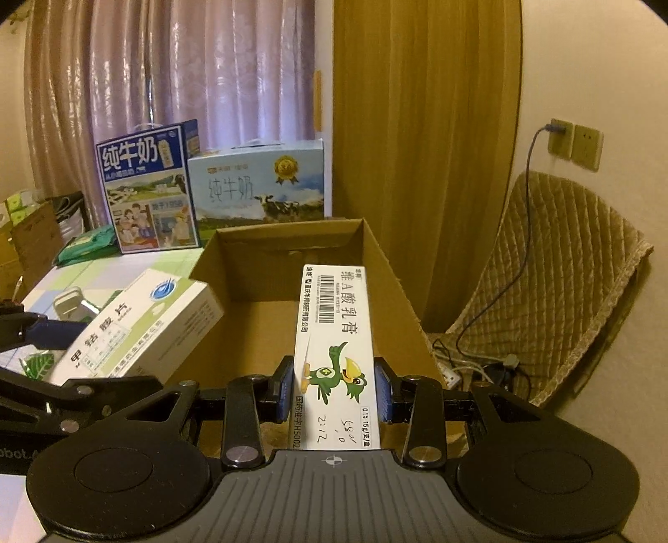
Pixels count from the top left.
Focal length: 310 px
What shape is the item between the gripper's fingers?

It is a long, narrow rectangular box.

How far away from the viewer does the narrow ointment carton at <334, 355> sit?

5.4 inches

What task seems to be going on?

A gripper seems to be moving a small packaged carton into or out of a larger container.

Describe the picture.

A black gripper holds a white box with a green and yellow bird design over an open cardboard box, with milk cartons, curtains, a wooden panel and a quilted chair cover behind it.

